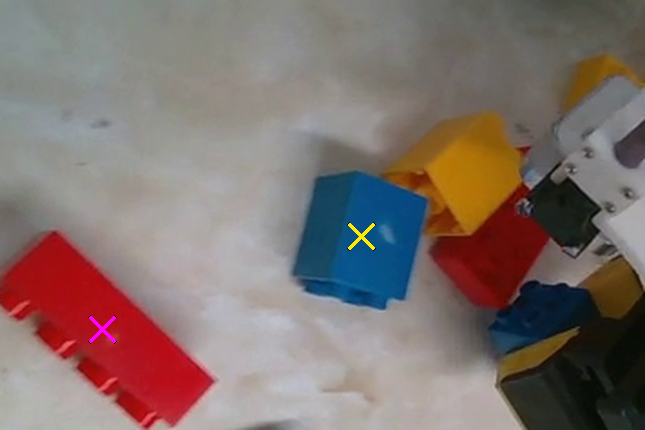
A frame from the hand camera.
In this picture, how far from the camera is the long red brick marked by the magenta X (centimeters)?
19.9 cm
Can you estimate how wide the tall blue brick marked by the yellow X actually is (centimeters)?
4.2 cm
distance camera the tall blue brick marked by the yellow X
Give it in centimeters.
24.3 cm
